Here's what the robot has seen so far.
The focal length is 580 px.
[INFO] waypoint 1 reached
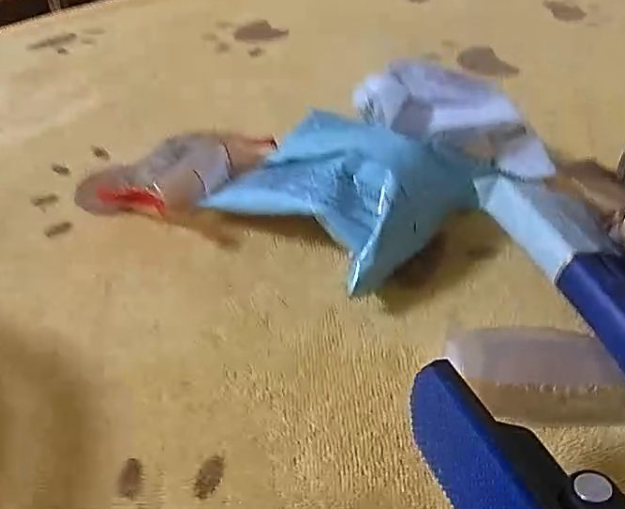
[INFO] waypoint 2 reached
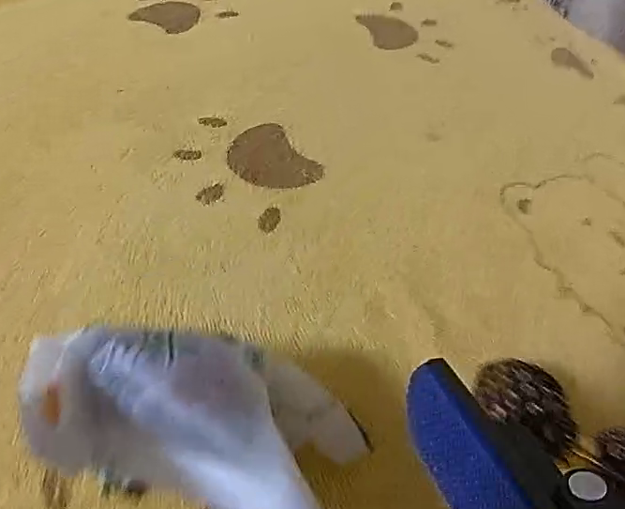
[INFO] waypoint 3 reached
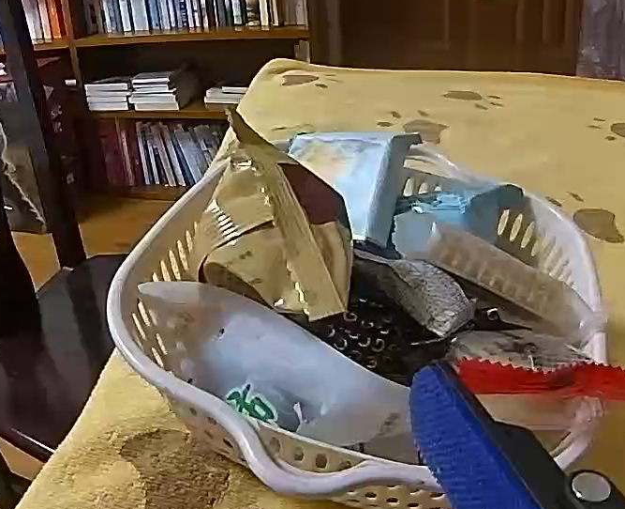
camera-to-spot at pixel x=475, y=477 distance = 91 millimeters
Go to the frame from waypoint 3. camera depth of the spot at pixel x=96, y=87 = 1780 millimeters
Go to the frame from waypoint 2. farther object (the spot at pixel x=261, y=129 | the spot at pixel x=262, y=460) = The spot at pixel x=261, y=129
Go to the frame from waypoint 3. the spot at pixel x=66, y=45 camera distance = 1708 millimeters
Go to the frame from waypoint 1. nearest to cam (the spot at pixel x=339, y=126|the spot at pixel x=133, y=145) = The spot at pixel x=339, y=126
